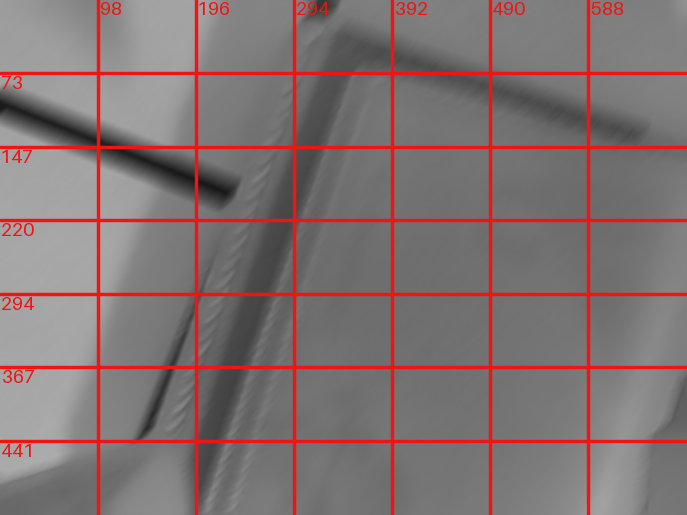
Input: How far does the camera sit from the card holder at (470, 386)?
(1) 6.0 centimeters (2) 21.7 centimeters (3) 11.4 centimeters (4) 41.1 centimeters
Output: 3
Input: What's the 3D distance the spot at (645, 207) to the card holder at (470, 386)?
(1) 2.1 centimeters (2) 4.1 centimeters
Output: 2
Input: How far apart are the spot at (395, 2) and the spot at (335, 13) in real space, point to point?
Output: 1.0 centimeters
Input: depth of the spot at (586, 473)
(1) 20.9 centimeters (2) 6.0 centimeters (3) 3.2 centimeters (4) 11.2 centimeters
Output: 4
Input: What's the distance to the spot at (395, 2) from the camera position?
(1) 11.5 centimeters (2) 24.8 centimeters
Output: 1
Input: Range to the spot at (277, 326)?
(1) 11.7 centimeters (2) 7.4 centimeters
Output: 1
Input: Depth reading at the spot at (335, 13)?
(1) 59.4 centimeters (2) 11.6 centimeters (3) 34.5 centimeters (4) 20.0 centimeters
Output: 2
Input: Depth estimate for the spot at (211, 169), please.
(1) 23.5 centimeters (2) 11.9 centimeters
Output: 2
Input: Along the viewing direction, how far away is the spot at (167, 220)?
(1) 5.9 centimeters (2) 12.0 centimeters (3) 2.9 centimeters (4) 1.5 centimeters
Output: 2
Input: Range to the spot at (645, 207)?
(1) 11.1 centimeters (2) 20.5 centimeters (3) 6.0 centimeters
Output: 1
